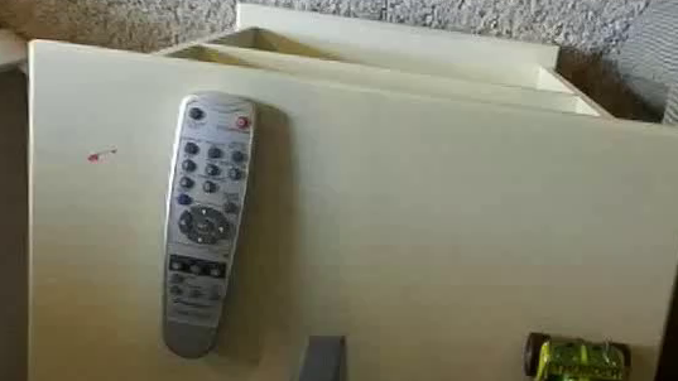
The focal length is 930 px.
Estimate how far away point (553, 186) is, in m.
0.584
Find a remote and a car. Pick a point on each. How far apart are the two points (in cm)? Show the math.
Remote: at (210, 174), depth ≈ 56.6 cm
Car: at (575, 366), depth ≈ 60.5 cm
Gap in the image plane ≈ 26.0 cm
Depth gap = 60.5 - 56.6 = 3.9 cm
Total distance = √(gap in the image plane² + depth gap²) = √(26.0² + 3.9²) = 26.3 cm
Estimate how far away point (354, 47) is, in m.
1.281
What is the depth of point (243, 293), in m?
0.607
